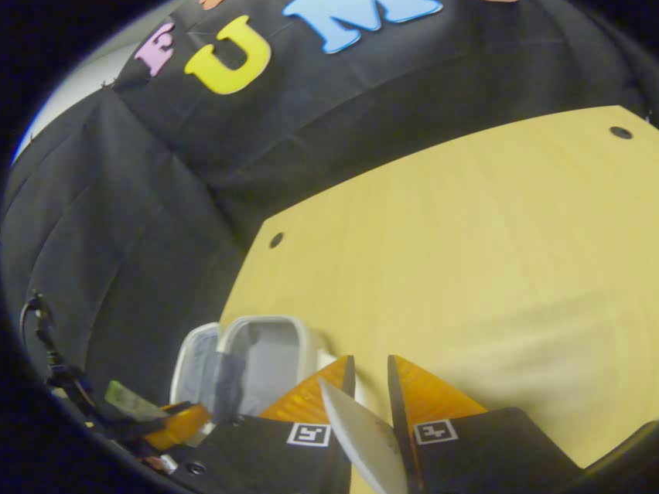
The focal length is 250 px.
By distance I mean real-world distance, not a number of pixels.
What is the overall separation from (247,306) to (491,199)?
1.674ft

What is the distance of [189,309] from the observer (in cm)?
85.1

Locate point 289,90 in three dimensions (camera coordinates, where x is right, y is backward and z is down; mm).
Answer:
(-142, -590, -527)

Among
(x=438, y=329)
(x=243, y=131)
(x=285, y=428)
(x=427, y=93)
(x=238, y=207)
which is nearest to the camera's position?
(x=285, y=428)

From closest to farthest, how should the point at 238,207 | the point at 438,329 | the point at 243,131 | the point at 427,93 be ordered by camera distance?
the point at 438,329, the point at 427,93, the point at 243,131, the point at 238,207

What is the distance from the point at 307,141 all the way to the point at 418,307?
65.9 cm

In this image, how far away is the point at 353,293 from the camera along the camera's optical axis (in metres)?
0.348

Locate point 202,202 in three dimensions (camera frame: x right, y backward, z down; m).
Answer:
(-0.557, -0.952, -0.217)

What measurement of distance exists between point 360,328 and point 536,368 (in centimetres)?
22.0

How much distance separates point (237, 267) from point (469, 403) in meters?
0.973

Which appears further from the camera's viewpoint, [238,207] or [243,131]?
[238,207]

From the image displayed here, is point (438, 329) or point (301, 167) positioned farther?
point (301, 167)

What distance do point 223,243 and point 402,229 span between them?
0.813m

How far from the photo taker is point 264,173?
863mm

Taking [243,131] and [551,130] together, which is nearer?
[551,130]

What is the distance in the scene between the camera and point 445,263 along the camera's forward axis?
0.925 feet

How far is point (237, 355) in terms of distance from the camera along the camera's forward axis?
31.8 centimetres

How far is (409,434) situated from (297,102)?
2.639 feet

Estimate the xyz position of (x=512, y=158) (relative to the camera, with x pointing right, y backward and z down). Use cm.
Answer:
(29.3, -30.0, -17.1)

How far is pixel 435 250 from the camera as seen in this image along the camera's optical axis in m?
0.304

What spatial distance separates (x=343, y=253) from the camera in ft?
1.372

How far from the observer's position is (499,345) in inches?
7.11

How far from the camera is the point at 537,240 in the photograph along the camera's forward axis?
21.1cm
